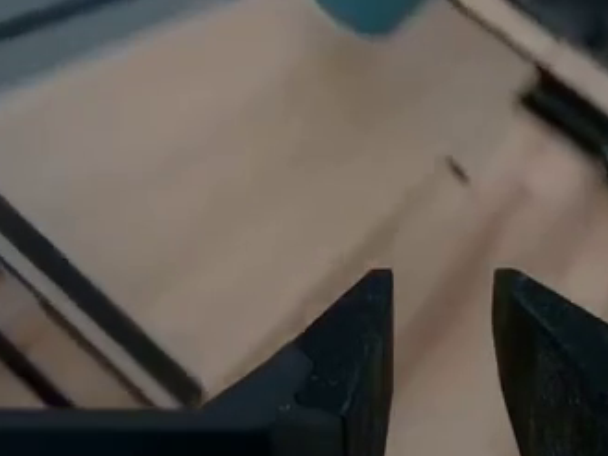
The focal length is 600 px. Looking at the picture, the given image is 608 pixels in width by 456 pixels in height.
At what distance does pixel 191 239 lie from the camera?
0.317m

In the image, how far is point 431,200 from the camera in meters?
0.572

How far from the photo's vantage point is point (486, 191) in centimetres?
59.7

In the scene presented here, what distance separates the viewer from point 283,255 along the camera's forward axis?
0.324 meters

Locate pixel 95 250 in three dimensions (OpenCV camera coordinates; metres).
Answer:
(-0.097, 0.010, 0.302)

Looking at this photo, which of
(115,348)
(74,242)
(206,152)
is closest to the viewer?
(115,348)

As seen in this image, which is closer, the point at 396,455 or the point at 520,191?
the point at 396,455

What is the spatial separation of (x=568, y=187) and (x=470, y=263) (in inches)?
7.30

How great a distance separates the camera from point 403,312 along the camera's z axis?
0.493m

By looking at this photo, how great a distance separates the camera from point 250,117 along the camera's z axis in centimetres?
37.4

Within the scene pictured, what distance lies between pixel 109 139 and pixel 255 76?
10.4 cm

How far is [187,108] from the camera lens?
0.367 meters

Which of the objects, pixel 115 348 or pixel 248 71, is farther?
pixel 248 71

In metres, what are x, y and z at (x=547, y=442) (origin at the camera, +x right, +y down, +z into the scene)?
(0.032, 0.029, 0.077)

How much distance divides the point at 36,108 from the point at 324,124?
6.36 inches

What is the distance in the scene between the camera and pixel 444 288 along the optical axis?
1.690ft

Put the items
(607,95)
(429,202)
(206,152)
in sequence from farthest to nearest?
1. (607,95)
2. (429,202)
3. (206,152)

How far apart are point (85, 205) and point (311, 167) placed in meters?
0.124

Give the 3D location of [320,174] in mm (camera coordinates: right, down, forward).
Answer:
(11, -32, 362)

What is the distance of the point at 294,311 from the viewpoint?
30.8 centimetres

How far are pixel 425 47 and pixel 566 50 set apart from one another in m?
0.435

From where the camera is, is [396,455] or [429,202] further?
[429,202]

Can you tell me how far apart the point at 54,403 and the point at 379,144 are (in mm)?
258
